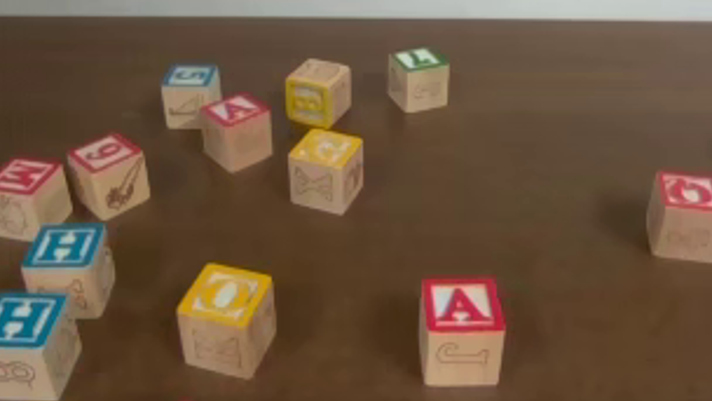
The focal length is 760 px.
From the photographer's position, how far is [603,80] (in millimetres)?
525

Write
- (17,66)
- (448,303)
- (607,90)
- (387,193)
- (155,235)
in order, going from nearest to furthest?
(448,303) < (155,235) < (387,193) < (607,90) < (17,66)

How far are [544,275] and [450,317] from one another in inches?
3.30

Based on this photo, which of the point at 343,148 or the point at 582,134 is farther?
the point at 582,134

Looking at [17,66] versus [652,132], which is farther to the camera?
[17,66]

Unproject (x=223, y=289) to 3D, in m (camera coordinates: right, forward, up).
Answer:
(-0.054, 0.316, -0.036)

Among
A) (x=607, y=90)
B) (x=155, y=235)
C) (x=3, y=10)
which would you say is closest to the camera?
(x=155, y=235)

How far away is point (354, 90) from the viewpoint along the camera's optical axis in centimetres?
51.5

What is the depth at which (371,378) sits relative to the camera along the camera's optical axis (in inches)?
12.52

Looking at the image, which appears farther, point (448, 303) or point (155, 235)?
point (155, 235)

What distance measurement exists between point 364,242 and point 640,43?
314mm

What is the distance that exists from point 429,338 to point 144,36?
39.9 cm

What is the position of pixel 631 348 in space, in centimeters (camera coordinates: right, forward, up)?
(11.6, 33.0, -6.2)

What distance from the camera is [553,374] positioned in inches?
12.54

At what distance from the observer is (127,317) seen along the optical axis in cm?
34.6

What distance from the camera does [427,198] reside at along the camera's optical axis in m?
0.41

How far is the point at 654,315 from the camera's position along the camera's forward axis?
0.34 meters

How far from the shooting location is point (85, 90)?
1.708 ft

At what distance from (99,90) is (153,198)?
14.4 centimetres

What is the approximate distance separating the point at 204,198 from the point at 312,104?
0.10 meters

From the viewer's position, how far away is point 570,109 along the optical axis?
19.36 inches

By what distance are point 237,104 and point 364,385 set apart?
19.5cm

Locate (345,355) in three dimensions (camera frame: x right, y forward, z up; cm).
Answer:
(-0.5, 32.8, -6.4)
